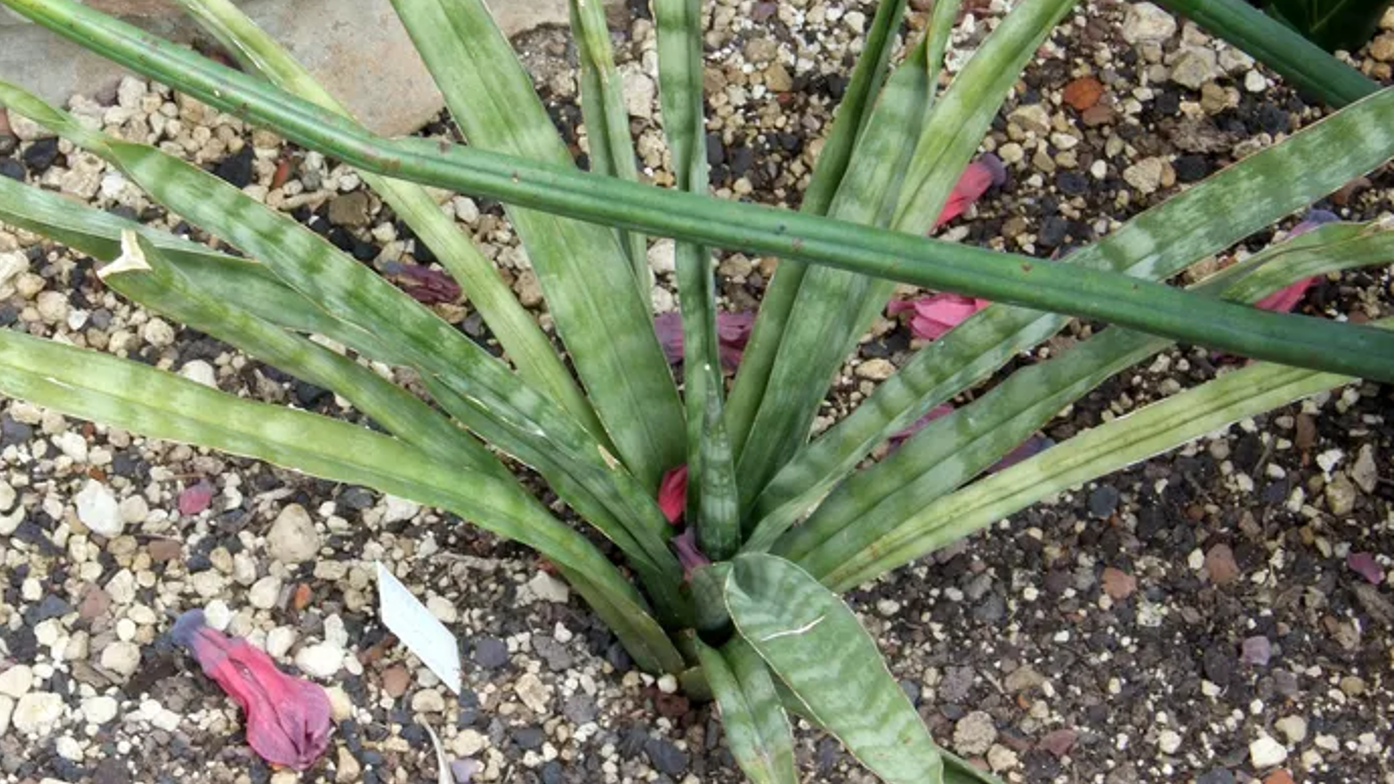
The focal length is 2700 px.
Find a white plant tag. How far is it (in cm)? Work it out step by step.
Position in the image: (419, 629)
Edge pixels: (374, 564), (463, 688)
Apparent size = √((463 - 374)² + (688 - 564)²) = 153 px
Physical size ≈ 4.9 cm
Depth = focal length · physical size / apparent size = 2700 · 4.9 / 153 = 86.5 cm
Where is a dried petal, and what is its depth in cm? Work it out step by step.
Position in the image: (261, 694)
Edge pixels: (180, 615), (320, 752)
Apparent size = √((320 - 180)² + (752 - 615)²) = 196 px
Physical size ≈ 6.1 cm
Depth = focal length · physical size / apparent size = 2700 · 6.1 / 196 = 84.0 cm
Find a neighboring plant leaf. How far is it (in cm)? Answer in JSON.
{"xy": [835, 671], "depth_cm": 68.7}
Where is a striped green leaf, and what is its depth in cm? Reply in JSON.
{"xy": [403, 334], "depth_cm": 70.4}
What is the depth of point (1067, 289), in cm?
61.4
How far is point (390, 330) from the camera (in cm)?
70.3
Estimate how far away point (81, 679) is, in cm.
86.3
